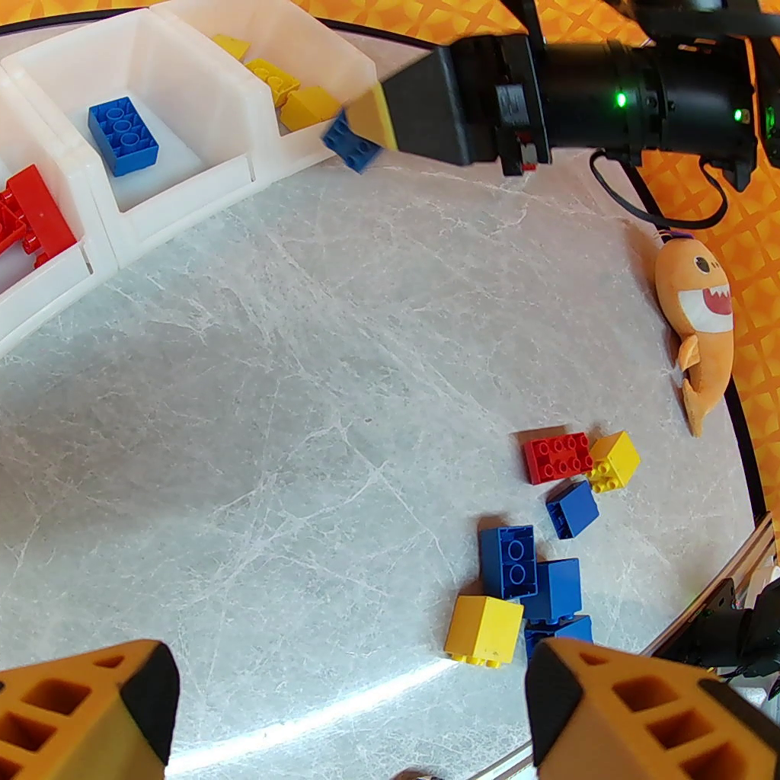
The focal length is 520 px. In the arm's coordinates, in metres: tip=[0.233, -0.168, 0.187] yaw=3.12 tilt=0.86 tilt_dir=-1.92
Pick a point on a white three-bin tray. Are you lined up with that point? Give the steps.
White three-bin tray: pixel (105, 237)
Spot straight below the gripper: (193, 599)
Gap right in the picture ~ -0.071 m
Gap up in the picture ~ 0.179 m
Picture right, in the arm's axes = (cos(yaw), sin(yaw)) = (cos(3.12), sin(3.12)) = (-1.000, 0.022)
Picture up, in the arm's axes = (-sin(yaw), cos(yaw)) = (-0.022, -1.000)
Move = gap right * picture right + gap up * picture up = -0.071 * (-1.000, 0.022) + 0.179 * (-0.022, -1.000) = (0.067, -0.181) m
New position = tip + move = (0.233, -0.168) + (0.067, -0.181) = (0.300, -0.349) m
Distance to move = sqrt(0.067**2 + (-0.181)**2) = 0.193 m
Lined up (within 0.02 m)? 0.193 >= 0.02, so no
